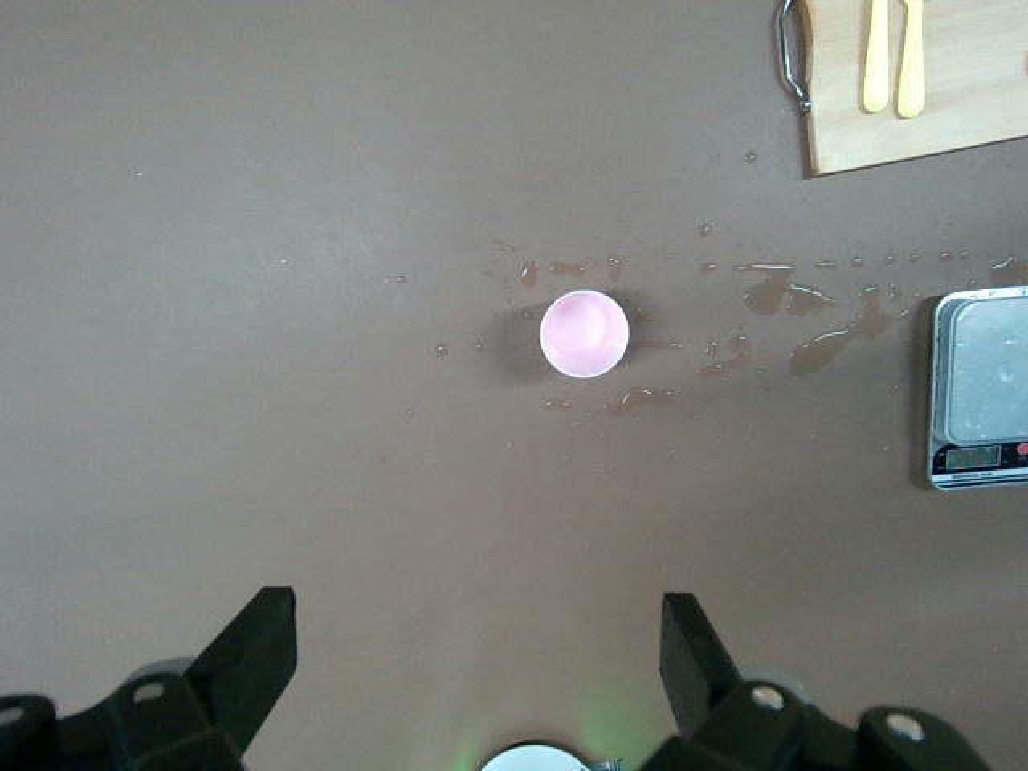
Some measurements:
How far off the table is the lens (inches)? 24.6 inches
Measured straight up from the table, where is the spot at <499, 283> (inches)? 0.0 inches
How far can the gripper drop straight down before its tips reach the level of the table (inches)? 18.8 inches
